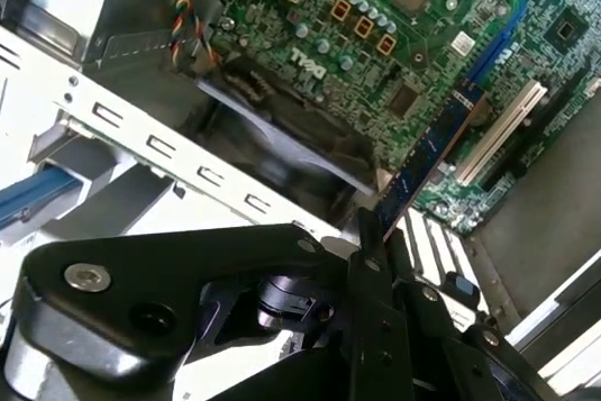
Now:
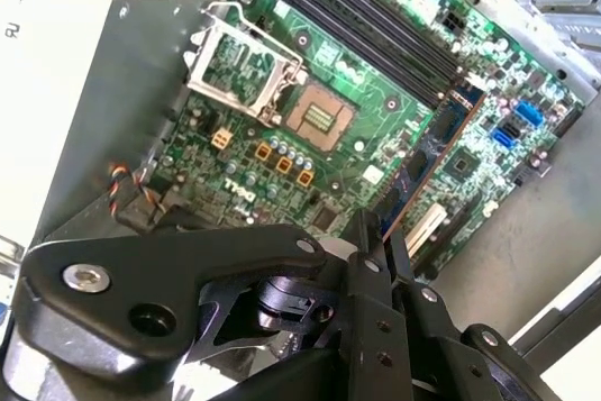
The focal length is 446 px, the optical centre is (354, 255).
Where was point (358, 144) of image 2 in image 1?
[451, 0]
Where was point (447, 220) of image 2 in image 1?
[545, 100]
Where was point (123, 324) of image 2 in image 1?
on the gripper
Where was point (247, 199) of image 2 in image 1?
[316, 75]
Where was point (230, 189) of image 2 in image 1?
[298, 62]
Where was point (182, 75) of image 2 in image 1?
out of view
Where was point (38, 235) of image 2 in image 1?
[102, 25]
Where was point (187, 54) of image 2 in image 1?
out of view
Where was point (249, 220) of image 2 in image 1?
[317, 101]
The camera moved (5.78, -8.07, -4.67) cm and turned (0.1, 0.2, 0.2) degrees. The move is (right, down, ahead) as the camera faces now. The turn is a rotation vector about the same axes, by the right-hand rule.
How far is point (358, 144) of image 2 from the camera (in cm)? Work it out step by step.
Match in image 1: (451, 0)
Lens distortion: small
Corrected for the turn = (451, 0) rotated by (-0.1, -0.2, -0.2) degrees = (448, 1)
Parallax in y = 1 − 144 = -143 px
Pixels from centre = 1 − 255 = -254 px
Depth = (focal length × move down − pixels from centre × move ahead) / parallax = (446 × (-8.07) − (-254) × (-4.67)) / (-143) = (-3599.22 − 1186.18) / (-143) = -4785.4 / (-143) = 33.5 cm
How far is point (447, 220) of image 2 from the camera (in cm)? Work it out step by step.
Match in image 1: (545, 100)
Lens distortion: small
Corrected for the turn = (545, 100) rotated by (-0.1, -0.2, -0.2) degrees = (543, 100)
Parallax in y = 100 − 220 = -120 px
Pixels from centre = 100 − 255 = -155 px
Depth = (focal length × move down − pixels from centre × move ahead) / parallax = (446 × (-8.07) − (-155) × (-4.67)) / (-120) = (-3599.22 − 723.85) / (-120) = -4323.07 / (-120) = 36.0 cm
